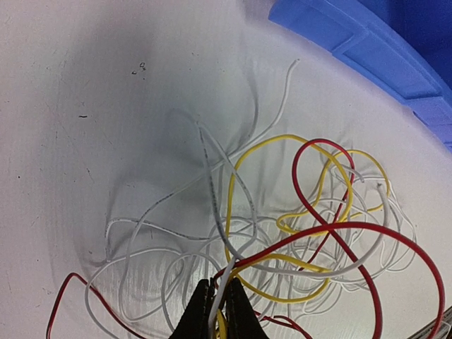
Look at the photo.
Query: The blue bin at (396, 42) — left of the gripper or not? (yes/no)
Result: No
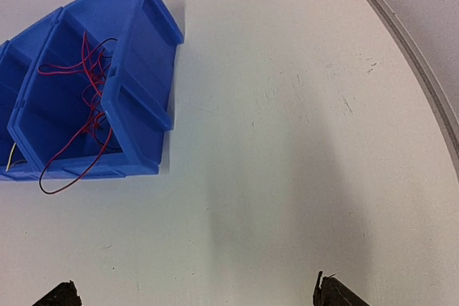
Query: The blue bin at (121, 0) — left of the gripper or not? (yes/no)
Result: Yes
